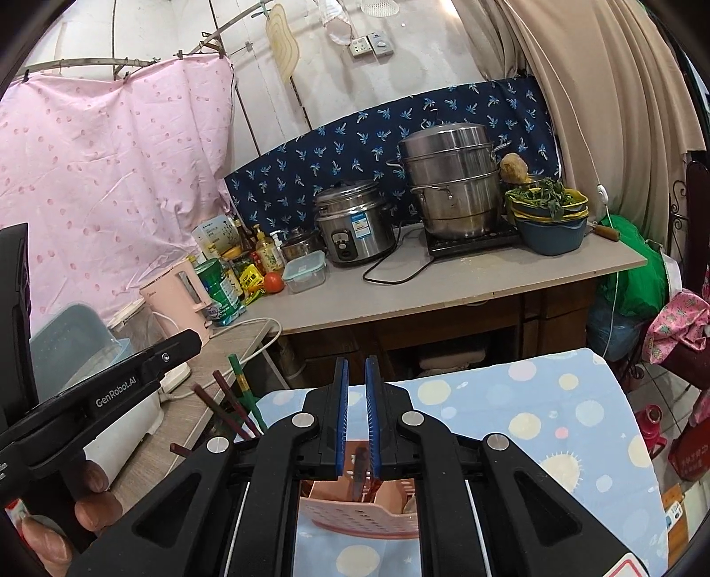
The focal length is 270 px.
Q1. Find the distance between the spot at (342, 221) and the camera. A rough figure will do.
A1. Somewhere near 85 cm.

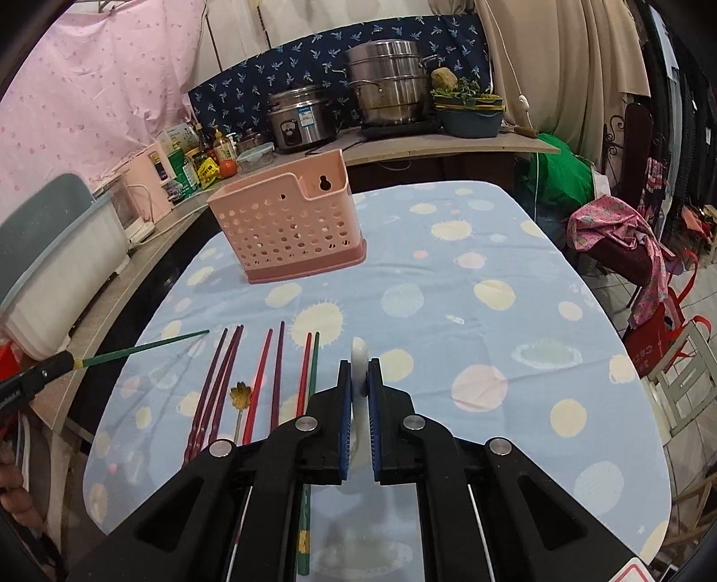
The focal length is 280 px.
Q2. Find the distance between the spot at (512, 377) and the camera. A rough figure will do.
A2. Somewhere near 21 cm.

